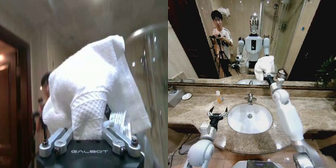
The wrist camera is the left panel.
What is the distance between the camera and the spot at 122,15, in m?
2.18 m
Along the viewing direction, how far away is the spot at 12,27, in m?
1.76 m
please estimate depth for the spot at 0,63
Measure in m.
2.08 m
